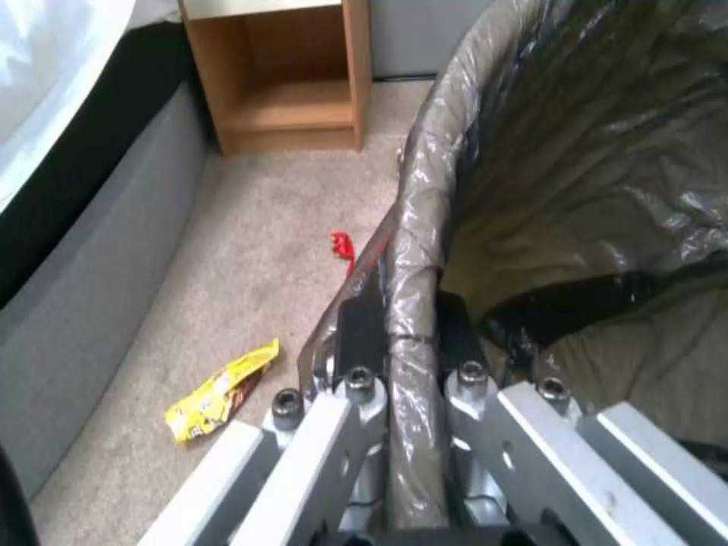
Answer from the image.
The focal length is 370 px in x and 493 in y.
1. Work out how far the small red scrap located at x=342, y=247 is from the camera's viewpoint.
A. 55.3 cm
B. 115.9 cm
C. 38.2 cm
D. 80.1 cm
D
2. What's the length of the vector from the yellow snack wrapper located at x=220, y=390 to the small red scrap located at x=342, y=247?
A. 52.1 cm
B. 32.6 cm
B
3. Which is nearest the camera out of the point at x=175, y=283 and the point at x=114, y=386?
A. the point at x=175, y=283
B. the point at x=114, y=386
B
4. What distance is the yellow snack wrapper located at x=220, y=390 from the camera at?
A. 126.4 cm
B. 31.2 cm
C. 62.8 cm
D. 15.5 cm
C
